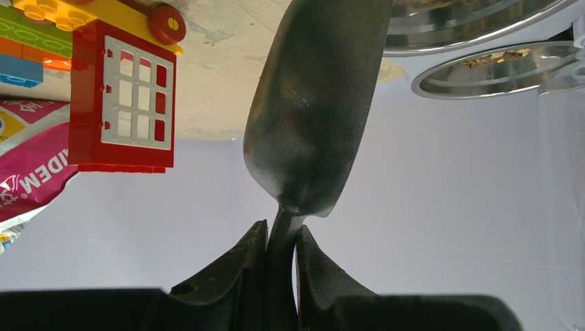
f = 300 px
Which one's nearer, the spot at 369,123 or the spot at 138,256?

The spot at 369,123 is nearer the lens.

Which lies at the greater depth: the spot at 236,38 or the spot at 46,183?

The spot at 46,183, I'd say.

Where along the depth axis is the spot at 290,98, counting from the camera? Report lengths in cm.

Around 10.2 cm.

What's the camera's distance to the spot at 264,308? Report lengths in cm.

Around 9.6 cm.

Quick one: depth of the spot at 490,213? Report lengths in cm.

33.3 cm, roughly.

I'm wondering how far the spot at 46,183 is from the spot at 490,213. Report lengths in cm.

~61.7 cm

